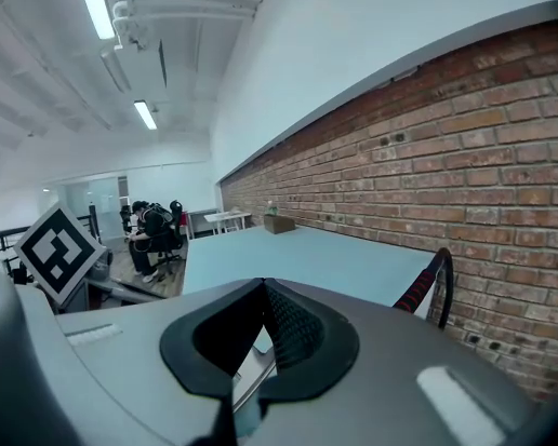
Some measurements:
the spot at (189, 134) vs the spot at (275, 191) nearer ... spot at (275, 191)
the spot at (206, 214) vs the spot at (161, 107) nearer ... spot at (161, 107)
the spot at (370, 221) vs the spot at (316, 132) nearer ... spot at (370, 221)
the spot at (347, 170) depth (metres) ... 0.8
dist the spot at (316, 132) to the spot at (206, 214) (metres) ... 3.9
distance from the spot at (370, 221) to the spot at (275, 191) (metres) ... 0.9
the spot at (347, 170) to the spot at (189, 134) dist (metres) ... 4.4
